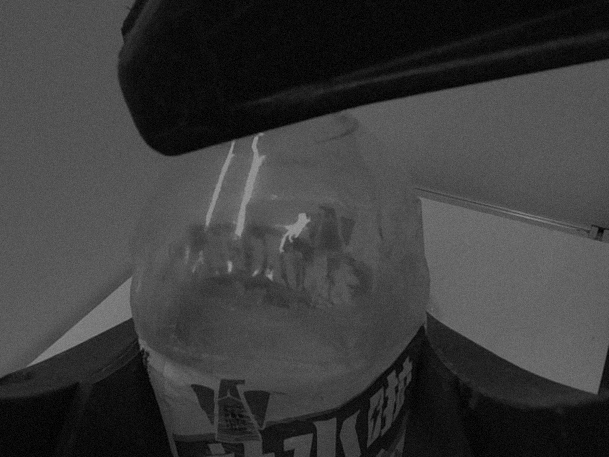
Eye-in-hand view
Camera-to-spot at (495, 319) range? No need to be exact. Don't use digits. Sixty-four centimetres
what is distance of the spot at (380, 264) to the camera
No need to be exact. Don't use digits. Nine centimetres
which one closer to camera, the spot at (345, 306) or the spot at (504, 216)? The spot at (345, 306)
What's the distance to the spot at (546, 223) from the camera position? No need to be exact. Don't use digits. Eighty centimetres
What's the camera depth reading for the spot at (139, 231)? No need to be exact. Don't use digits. Seventy-nine centimetres
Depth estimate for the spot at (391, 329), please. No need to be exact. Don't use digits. Nine centimetres
